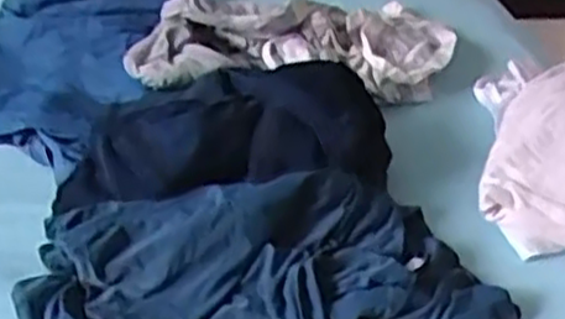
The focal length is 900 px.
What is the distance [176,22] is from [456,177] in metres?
0.300

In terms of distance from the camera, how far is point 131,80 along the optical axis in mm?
802

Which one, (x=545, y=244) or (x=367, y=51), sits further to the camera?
(x=367, y=51)

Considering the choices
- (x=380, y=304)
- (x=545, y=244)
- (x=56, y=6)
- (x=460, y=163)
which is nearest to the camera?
(x=380, y=304)

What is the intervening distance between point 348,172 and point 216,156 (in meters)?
0.102

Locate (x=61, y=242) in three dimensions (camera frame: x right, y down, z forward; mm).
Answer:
(-156, 59, 648)

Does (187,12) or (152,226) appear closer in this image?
(152,226)

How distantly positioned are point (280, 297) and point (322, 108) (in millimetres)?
180

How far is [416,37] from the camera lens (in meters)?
0.975

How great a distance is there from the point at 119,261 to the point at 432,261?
23.0 centimetres

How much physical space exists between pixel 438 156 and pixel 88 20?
36.9 cm

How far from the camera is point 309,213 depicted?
26.72 inches

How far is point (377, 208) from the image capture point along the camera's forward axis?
0.705 metres

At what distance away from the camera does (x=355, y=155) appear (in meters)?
0.713

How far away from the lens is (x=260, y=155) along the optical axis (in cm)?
70.3

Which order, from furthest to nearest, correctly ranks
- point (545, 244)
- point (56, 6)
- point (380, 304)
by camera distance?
point (56, 6) > point (545, 244) > point (380, 304)

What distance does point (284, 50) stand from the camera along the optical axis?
0.882m

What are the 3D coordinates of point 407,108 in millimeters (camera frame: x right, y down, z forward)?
(126, -52, 908)

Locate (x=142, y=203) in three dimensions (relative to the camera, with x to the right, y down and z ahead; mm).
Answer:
(-103, 32, 673)

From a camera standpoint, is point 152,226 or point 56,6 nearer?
point 152,226

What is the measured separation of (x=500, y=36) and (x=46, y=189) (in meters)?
0.724

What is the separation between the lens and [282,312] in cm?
61.5

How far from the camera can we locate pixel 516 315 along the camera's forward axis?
2.118ft
